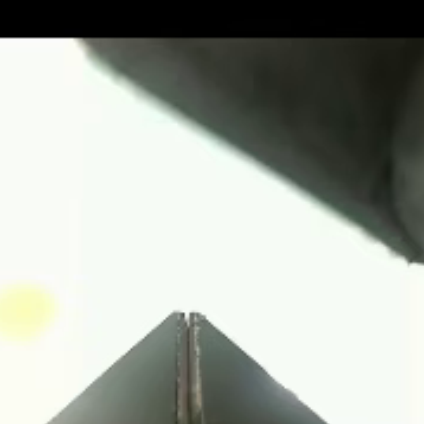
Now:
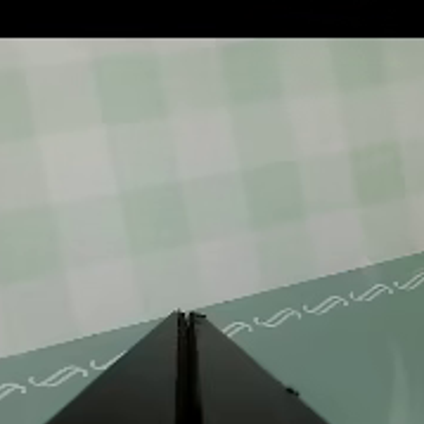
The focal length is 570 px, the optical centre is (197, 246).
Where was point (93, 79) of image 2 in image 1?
out of view
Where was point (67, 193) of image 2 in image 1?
out of view
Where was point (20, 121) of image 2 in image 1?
out of view
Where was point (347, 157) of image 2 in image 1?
out of view
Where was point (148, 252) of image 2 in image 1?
out of view
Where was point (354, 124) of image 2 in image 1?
out of view
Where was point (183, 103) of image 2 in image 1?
out of view
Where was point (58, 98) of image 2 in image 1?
out of view
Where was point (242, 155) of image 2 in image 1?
out of view
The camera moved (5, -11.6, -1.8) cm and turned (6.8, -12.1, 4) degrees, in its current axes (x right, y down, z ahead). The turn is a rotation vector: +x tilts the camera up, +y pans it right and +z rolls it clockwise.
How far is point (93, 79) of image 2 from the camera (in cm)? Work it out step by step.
Match in image 1: out of view, so can't triangulate
Depth by eye ≈ 33.3 cm
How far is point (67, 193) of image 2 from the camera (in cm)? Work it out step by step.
Match in image 1: out of view, so can't triangulate
Depth by eye ≈ 32.9 cm
